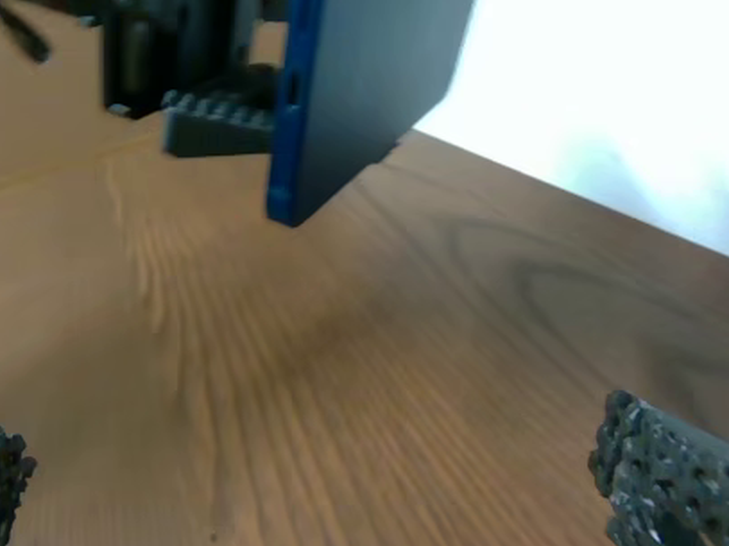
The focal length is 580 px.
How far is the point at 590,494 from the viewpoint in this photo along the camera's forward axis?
97 mm

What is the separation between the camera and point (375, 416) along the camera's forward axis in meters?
0.321

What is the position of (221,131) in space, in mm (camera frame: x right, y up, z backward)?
(-49, 49, -193)

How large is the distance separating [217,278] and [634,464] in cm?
41.1

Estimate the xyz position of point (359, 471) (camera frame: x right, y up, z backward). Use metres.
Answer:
(-0.004, -0.098, -0.291)

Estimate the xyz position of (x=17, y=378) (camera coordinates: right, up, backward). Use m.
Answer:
(-0.249, -0.076, -0.389)

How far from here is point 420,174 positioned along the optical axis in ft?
1.899

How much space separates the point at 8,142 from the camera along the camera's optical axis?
0.748 meters

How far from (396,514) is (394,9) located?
21.3 centimetres

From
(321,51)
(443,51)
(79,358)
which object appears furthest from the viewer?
(79,358)

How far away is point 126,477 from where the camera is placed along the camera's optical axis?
303 millimetres

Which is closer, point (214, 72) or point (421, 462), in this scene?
point (214, 72)

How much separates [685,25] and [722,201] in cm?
10.9

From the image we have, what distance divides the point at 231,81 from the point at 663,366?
10.38 inches

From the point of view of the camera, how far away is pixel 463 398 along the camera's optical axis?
1.062ft

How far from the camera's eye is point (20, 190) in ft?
2.426

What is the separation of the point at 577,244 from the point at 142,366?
0.318 m

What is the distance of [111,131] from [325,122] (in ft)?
2.572

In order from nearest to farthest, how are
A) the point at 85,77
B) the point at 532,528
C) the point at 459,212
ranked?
the point at 532,528 → the point at 459,212 → the point at 85,77

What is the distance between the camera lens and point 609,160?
1.489 feet

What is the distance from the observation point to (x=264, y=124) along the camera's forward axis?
0.196 meters

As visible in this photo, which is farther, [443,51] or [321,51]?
[443,51]

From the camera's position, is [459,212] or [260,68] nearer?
[260,68]
